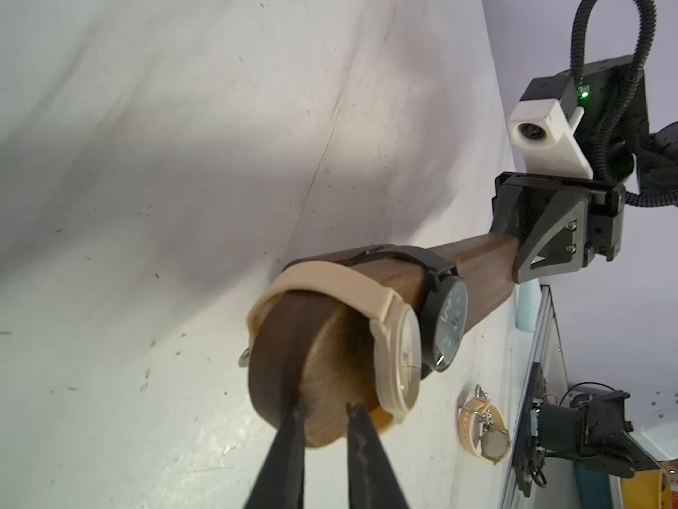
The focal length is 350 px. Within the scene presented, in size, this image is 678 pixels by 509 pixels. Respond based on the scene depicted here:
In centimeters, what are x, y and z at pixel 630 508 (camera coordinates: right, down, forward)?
(61.7, 50.1, 79.1)

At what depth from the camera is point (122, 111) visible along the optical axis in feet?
0.453

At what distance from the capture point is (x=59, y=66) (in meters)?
0.122

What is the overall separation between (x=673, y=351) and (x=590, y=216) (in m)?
0.665

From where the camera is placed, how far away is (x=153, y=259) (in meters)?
0.147

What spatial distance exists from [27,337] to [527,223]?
0.346 m

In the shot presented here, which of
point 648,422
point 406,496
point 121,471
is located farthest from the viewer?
point 648,422

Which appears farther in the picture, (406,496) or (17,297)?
(17,297)

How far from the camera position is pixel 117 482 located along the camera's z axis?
137 mm

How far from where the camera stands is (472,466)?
406mm

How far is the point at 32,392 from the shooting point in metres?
0.117

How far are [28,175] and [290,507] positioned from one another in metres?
0.129

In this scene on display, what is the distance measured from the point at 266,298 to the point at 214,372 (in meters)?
0.078

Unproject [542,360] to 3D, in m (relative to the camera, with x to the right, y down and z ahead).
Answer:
(0.392, 0.189, 0.698)

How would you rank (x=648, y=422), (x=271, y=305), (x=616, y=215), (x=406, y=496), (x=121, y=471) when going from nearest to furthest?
(x=406, y=496) < (x=271, y=305) < (x=121, y=471) < (x=616, y=215) < (x=648, y=422)

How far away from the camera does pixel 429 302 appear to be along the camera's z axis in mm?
145

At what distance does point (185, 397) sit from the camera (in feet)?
0.519

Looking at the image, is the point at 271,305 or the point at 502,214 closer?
the point at 271,305

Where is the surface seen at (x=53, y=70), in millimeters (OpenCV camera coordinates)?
(-104, -63, 120)

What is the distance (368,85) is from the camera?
0.912 feet

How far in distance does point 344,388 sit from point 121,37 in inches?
6.15

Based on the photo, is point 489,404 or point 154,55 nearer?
point 154,55

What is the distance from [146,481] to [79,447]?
1.23 inches
